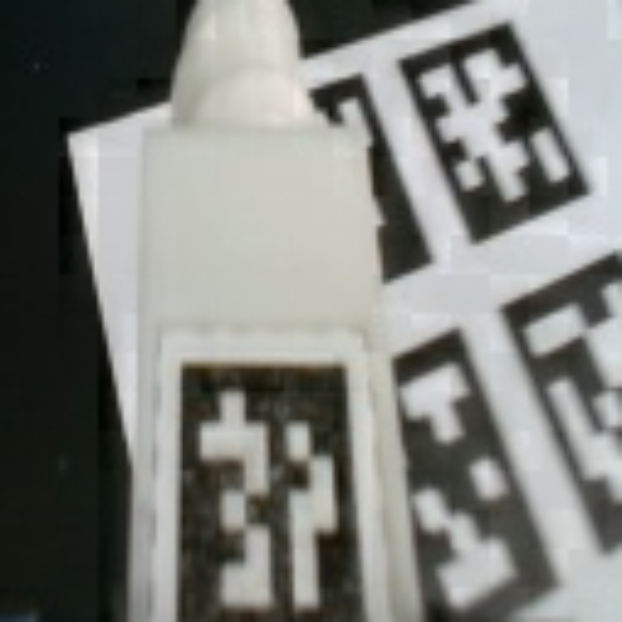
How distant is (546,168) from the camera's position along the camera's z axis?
26.2 centimetres

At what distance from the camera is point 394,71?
26.5 cm

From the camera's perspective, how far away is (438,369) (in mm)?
224

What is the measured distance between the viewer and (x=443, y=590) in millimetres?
200

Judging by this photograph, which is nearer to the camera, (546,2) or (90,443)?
(90,443)

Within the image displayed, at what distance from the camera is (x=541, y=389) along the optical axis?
0.753 ft

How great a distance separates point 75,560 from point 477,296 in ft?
0.41

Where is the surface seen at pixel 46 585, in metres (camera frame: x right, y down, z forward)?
(-0.062, 0.036, 0.178)

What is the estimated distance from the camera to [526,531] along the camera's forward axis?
212 mm

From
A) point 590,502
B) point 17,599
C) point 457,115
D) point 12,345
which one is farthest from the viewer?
point 457,115

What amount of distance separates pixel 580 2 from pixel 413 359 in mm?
125

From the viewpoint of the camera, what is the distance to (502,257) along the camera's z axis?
245mm

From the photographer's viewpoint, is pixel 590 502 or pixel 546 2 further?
pixel 546 2

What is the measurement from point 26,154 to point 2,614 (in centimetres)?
8.2

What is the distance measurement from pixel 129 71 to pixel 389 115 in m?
0.09

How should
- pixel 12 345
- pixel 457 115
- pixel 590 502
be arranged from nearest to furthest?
pixel 12 345 < pixel 590 502 < pixel 457 115

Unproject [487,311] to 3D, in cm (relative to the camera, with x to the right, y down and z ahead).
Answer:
(5.2, 0.0, 23.6)

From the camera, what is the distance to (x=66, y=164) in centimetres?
22.2

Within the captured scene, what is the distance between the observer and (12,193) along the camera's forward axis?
0.703 feet

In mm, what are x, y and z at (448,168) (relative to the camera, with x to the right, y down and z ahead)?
(43, -26, 253)

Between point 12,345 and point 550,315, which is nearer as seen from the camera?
point 12,345
